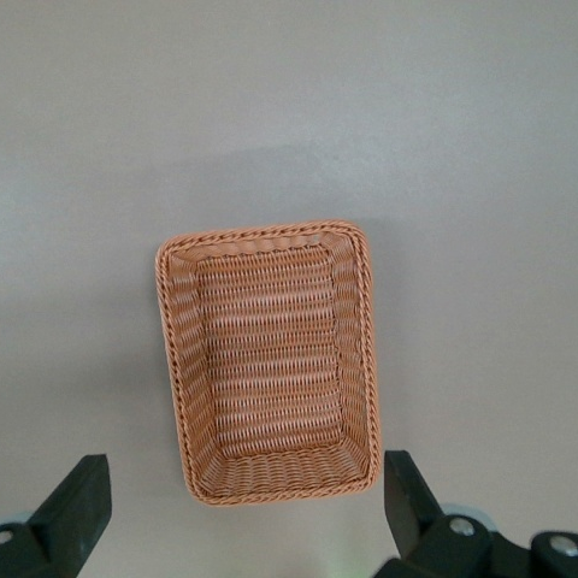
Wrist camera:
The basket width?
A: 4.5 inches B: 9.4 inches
B
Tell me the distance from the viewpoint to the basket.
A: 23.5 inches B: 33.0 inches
A
